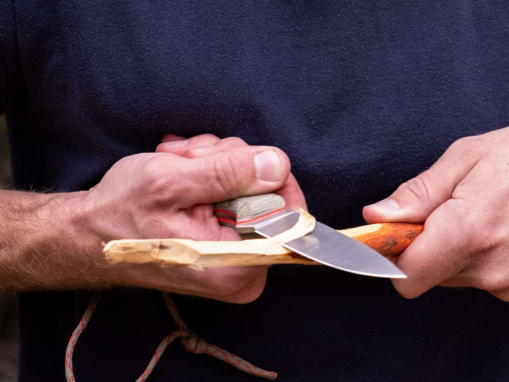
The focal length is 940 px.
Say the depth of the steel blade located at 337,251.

That's 0.57 m.

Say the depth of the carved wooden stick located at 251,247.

That's 0.56 m.

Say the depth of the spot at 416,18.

That's 0.71 m.

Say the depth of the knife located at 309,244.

That's 0.57 m.

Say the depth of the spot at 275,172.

That's 0.61 m.

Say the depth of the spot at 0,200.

That's 0.70 m.

